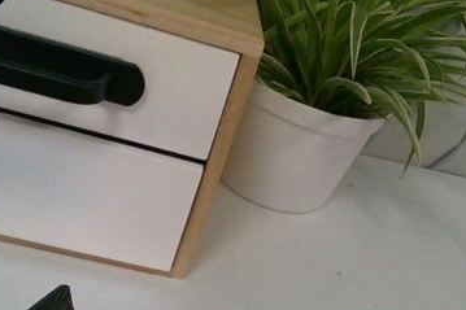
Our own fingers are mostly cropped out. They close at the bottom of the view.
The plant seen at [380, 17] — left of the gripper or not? no
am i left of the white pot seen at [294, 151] yes
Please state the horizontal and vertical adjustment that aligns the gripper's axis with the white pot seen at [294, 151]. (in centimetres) right by 4.9 centimetres and down by 15.3 centimetres
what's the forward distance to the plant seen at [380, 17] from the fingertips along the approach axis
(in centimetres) 35.3 centimetres
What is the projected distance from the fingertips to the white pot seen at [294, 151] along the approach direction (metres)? 0.370 metres
